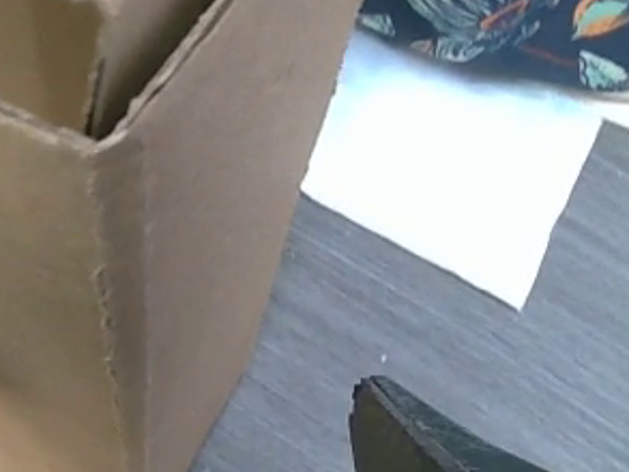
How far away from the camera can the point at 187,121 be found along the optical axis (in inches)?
3.25

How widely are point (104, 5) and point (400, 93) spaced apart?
10.79 inches

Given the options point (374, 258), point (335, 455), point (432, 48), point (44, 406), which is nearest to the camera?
point (44, 406)

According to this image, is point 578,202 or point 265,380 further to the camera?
point 578,202

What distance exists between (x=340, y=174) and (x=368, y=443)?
175 millimetres

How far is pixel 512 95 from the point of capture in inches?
13.37

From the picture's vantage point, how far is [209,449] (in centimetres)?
25.0

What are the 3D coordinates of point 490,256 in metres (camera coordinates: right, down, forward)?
(0.060, 0.008, 0.309)

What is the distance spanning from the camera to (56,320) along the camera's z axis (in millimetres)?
106

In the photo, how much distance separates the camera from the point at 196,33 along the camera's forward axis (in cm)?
7.5

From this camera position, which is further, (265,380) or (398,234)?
(398,234)

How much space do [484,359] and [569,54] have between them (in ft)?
0.370

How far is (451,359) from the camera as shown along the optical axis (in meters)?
0.287

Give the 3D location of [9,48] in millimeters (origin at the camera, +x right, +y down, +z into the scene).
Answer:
(-25, -16, 68)

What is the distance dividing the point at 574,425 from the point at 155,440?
175 millimetres

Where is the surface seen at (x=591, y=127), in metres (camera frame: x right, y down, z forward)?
(0.104, -0.041, 0.344)

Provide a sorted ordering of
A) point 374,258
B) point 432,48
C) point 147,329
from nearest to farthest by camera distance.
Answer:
point 147,329, point 374,258, point 432,48

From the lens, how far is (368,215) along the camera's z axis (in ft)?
0.995

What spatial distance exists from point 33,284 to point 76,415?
1.80 inches

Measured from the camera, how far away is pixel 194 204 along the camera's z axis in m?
0.099

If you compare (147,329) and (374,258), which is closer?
(147,329)

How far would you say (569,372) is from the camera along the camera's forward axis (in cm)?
29.6

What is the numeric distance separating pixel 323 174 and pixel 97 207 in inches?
9.09
